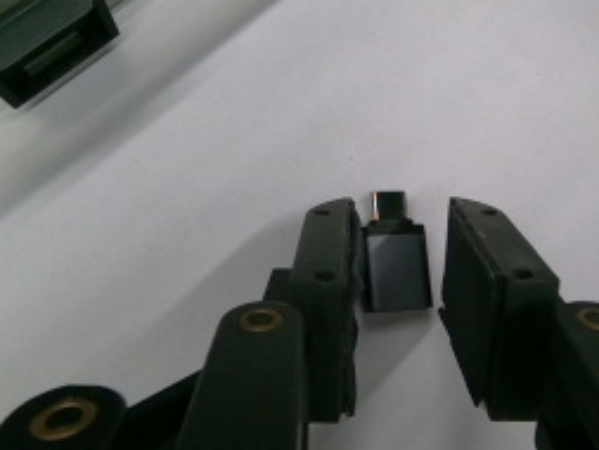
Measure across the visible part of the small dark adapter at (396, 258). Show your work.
Physical size ≈ 2.5 cm
Edges: (395, 192), (398, 308)
Size in the image = √((398 − 395)² + (308 − 192)²) = 116 px
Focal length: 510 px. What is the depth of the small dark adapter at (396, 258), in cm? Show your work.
Depth = focal length × physical size ÷ size in the image = 510 × 2.5 ÷ 116 = 11.0 cm
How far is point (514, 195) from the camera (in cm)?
12.4
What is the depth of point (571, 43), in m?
0.14
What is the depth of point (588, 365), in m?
0.06
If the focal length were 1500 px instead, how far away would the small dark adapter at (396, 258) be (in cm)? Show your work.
Depth = focal length × physical size ÷ size in the image = 1500 × 2.5 ÷ 116 = 32.3 cm
